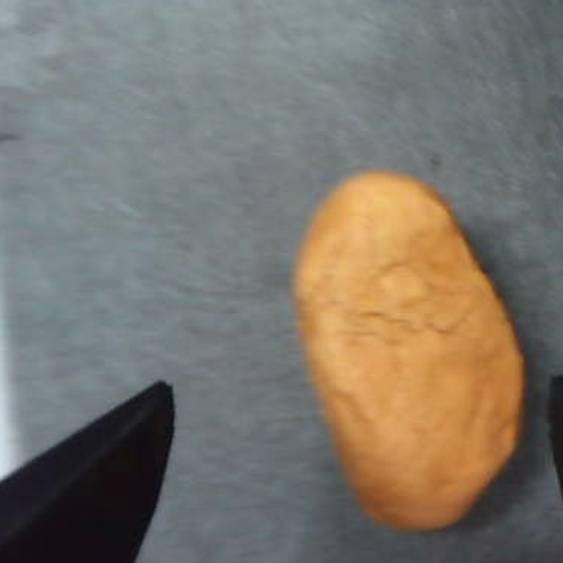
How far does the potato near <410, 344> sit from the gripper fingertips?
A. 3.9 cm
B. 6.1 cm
A
